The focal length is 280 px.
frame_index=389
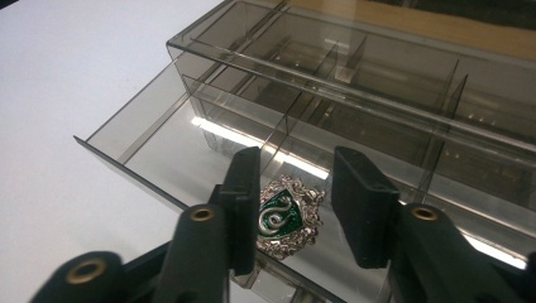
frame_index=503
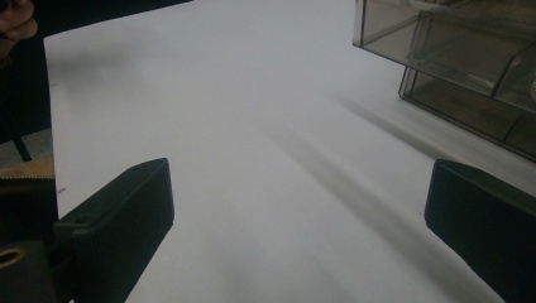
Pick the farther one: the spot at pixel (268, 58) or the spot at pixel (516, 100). The spot at pixel (268, 58)
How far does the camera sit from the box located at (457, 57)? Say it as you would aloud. Twelve centimetres
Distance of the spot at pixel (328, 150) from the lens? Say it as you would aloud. Twenty centimetres
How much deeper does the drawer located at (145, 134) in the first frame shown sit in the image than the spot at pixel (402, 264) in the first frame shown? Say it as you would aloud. Nine centimetres
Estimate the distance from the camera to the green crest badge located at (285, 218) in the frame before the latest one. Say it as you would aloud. Eleven centimetres
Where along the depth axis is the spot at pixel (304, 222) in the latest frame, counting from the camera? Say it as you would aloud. Sixteen centimetres
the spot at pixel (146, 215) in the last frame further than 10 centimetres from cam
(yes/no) No
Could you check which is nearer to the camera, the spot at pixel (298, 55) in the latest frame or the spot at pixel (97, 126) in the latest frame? The spot at pixel (97, 126) in the latest frame
